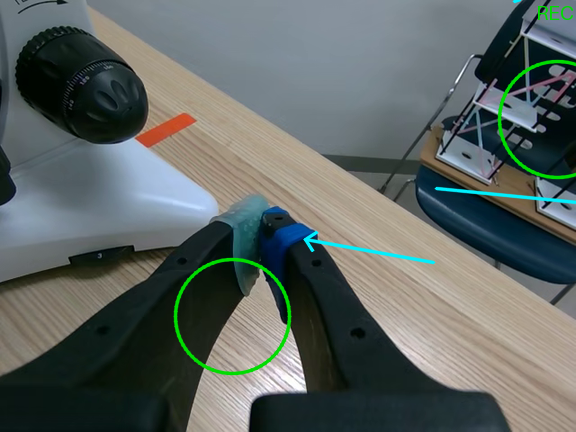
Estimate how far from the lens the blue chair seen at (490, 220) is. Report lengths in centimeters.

84.8

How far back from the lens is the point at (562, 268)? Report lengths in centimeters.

80.0

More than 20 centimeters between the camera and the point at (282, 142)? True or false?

True.

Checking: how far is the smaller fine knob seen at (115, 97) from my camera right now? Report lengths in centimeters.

18.8

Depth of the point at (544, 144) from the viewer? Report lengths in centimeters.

105.1

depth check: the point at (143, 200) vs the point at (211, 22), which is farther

point at (211, 22)

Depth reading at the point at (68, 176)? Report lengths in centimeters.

24.1

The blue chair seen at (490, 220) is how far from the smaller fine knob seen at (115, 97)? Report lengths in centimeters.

87.9

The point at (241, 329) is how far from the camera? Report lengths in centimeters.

26.4

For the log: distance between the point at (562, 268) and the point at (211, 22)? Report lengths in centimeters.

104.9

